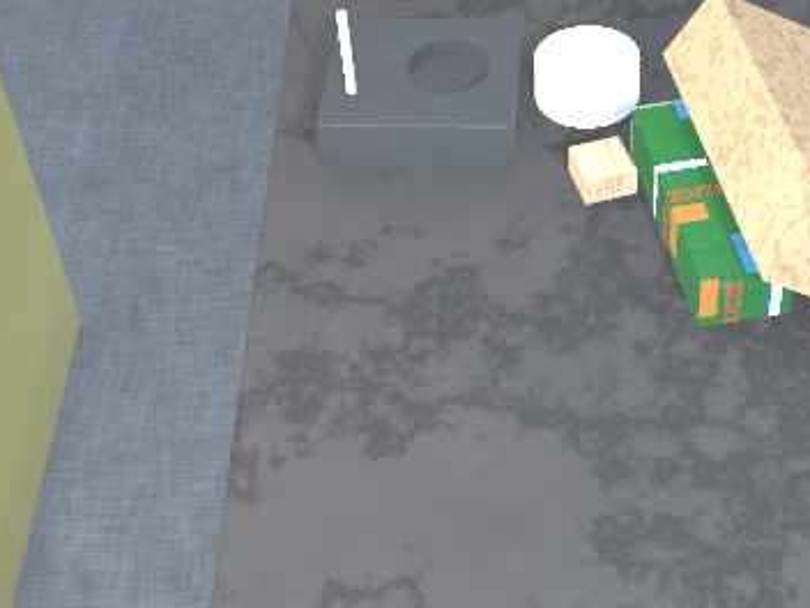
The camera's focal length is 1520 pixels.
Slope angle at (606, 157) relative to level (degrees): 0 degrees
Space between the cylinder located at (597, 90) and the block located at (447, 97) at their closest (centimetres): 0.8 cm
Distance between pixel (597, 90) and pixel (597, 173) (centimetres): 5.0 cm
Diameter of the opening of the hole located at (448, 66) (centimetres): 4.0 cm
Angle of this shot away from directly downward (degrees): 43 degrees
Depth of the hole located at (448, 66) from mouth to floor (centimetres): 1.0 cm
